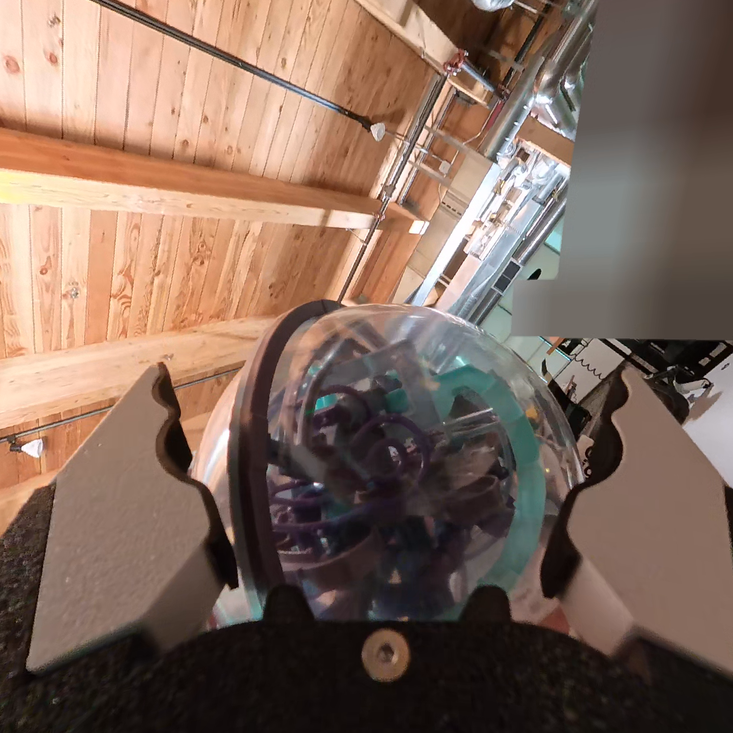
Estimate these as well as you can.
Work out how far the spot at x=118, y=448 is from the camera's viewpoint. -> 9.0cm
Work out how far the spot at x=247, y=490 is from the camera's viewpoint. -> 10.1cm
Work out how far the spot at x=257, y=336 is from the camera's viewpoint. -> 355.2cm
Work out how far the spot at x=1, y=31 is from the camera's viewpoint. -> 160.1cm
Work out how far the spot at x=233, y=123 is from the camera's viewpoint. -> 243.6cm
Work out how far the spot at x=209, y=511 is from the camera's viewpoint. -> 7.4cm
